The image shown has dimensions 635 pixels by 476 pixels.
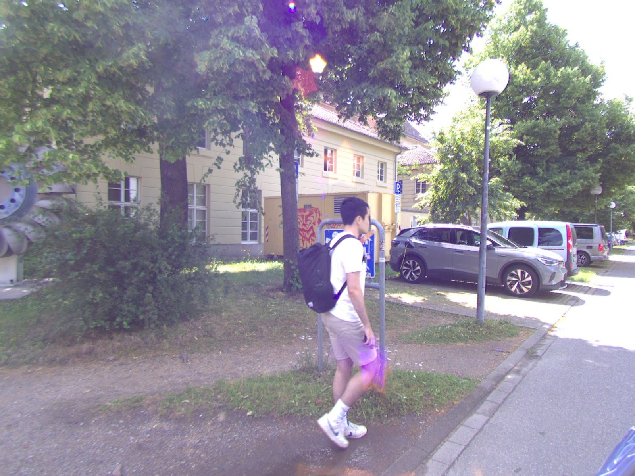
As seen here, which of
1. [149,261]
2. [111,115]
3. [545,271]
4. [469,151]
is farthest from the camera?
[469,151]

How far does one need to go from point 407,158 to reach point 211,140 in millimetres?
38112

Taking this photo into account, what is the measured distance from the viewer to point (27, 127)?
148 inches

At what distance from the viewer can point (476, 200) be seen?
15.6 m

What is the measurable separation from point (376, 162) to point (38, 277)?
88.1 feet

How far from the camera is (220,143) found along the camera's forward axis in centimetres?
635

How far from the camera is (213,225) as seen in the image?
62.2ft

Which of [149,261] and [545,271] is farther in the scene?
[545,271]

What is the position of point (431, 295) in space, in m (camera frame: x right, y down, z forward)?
(2.55, 1.24, 8.77)

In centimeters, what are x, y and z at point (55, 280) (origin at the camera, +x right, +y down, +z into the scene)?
(-307, 48, 472)

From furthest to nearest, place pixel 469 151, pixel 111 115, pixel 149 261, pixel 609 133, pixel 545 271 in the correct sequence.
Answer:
pixel 609 133 → pixel 469 151 → pixel 545 271 → pixel 149 261 → pixel 111 115

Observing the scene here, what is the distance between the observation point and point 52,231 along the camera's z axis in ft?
15.3

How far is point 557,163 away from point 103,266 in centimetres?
2056

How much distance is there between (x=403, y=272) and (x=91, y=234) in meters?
8.14

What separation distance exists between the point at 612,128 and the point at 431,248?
17753mm

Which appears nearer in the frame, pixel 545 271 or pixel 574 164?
pixel 545 271

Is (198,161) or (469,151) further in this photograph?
(198,161)

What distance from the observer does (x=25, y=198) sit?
743cm

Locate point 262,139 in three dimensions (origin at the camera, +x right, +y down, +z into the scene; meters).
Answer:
(-0.79, -1.37, 5.70)

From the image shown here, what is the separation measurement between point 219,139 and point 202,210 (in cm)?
1332

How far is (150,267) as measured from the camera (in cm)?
519

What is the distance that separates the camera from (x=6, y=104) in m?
4.42

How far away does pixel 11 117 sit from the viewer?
4378mm
